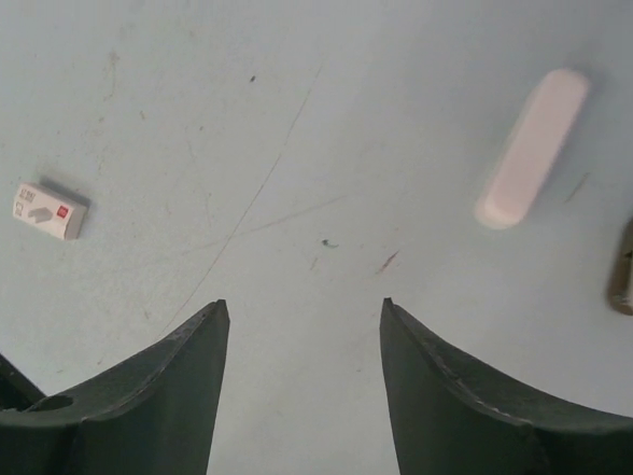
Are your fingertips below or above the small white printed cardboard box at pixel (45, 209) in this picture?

Below

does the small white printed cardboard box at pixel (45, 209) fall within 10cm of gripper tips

No

